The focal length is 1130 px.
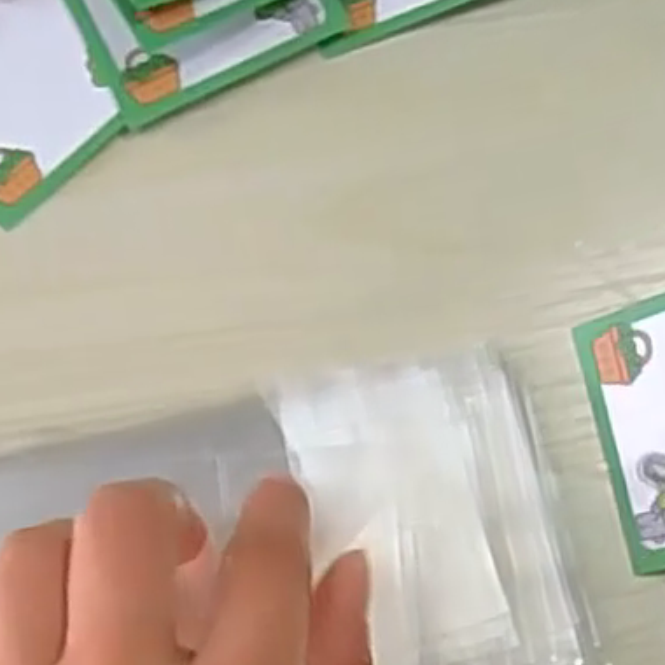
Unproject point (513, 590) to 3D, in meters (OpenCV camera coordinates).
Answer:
(0.044, 0.062, 0.265)

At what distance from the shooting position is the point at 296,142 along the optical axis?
0.30 metres

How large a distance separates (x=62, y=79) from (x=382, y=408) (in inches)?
4.80

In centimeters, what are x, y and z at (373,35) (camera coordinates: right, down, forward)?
(1.1, -7.8, 31.6)

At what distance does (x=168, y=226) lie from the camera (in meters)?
0.30

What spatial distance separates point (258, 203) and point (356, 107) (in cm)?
3.8

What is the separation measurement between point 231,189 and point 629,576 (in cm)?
14.1

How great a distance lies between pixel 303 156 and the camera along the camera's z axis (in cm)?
30.3

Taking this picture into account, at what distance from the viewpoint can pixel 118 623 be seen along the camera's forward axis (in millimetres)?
200

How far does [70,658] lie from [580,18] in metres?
0.22

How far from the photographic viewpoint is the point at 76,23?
310 millimetres

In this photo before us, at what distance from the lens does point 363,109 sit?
30.8cm

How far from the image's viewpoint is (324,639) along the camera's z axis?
8.72 inches

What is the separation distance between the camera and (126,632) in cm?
19.8

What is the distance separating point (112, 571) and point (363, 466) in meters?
0.08

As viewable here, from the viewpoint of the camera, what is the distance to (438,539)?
269mm

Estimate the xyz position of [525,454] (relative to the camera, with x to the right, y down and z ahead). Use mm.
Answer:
(47, 30, 275)
